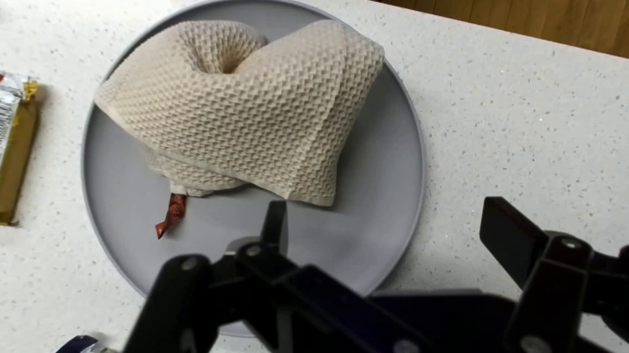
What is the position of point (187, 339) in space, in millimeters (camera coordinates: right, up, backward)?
(-29, -38, -84)

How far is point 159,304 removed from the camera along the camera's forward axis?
9.2cm

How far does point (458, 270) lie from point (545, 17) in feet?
3.713

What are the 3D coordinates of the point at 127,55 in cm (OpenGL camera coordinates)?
(-14.5, 9.4, -28.2)

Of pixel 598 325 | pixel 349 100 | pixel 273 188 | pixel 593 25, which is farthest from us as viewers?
pixel 593 25

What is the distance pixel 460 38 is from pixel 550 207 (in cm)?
16.2

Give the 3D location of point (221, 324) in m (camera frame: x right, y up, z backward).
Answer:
(-0.030, -0.048, -0.118)

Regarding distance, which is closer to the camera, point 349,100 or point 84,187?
point 349,100

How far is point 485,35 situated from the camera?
0.298 m

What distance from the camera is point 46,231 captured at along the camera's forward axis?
0.298m

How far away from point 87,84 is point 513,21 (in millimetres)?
1195

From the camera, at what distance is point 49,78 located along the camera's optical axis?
0.287 m

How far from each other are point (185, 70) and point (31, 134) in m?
0.159

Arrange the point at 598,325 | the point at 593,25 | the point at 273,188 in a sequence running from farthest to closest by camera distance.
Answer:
1. the point at 593,25
2. the point at 598,325
3. the point at 273,188

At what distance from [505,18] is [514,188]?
101.8 centimetres

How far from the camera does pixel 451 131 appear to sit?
0.986ft

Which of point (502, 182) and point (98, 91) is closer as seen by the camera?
point (98, 91)

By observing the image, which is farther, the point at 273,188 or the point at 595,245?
the point at 595,245

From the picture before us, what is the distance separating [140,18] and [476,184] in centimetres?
30.3

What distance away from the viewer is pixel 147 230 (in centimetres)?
29.6

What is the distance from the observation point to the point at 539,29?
3.613 feet

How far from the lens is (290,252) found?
30.1 centimetres

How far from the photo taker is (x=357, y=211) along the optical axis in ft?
0.981
